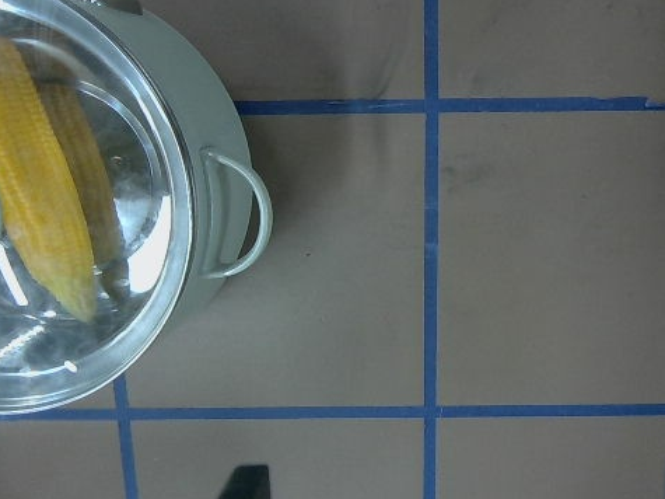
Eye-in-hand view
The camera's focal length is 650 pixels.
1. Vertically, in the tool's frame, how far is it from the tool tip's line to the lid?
Up: 8.3 cm.
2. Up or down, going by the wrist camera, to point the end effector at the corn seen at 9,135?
Up.
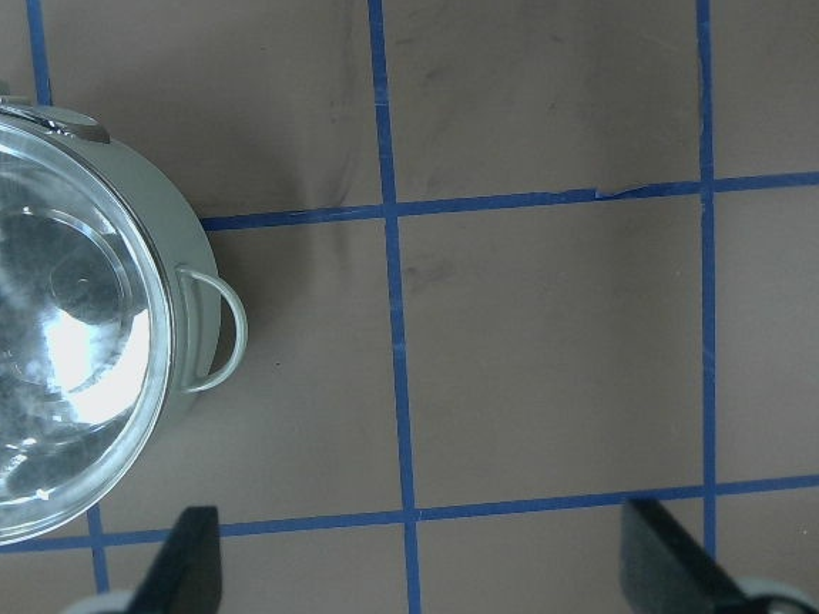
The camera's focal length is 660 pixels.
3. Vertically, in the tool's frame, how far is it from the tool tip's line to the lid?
Up: 0.9 cm.
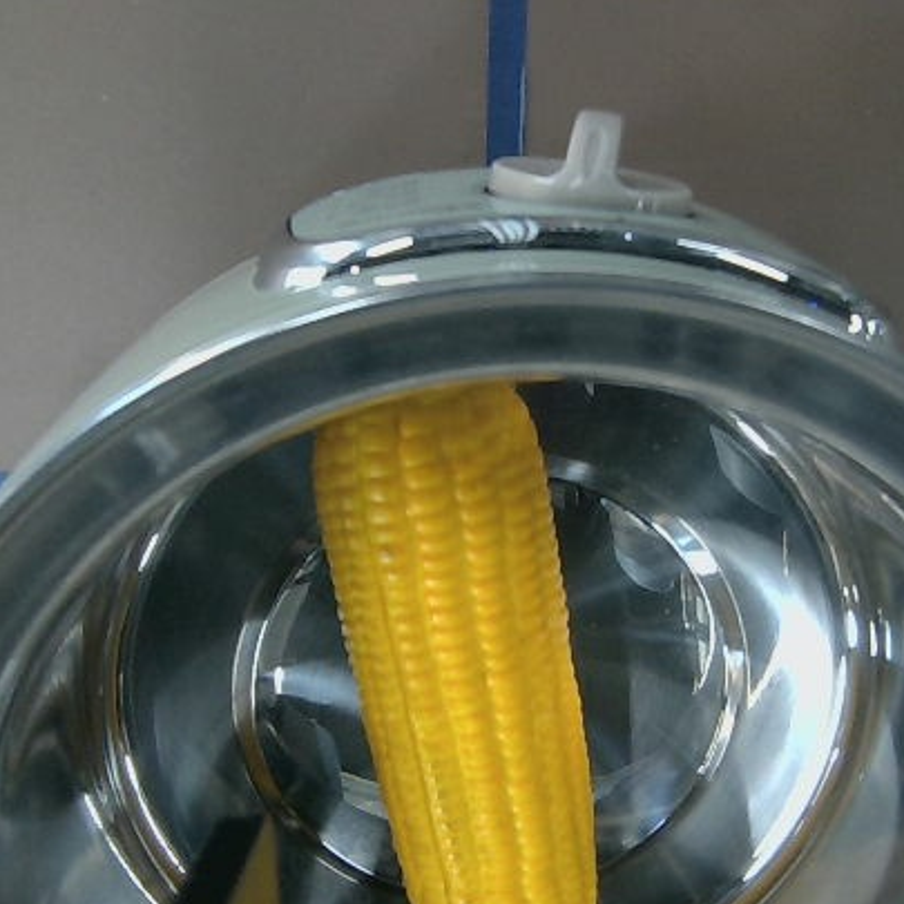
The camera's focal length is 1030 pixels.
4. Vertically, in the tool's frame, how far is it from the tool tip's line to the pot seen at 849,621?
Up: 0.8 cm.
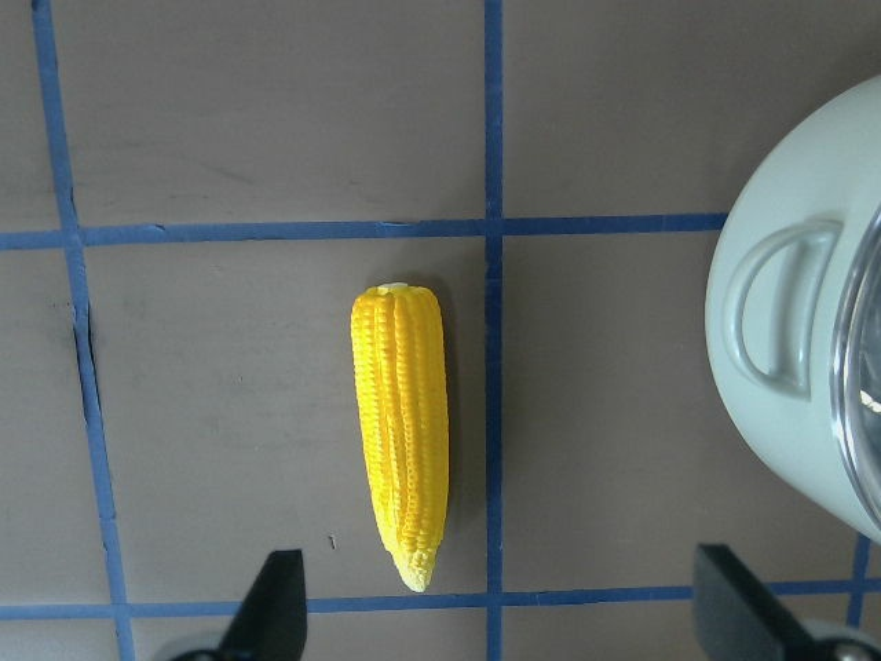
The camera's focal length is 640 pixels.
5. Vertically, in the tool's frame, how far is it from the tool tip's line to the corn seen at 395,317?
Up: 4.7 cm.
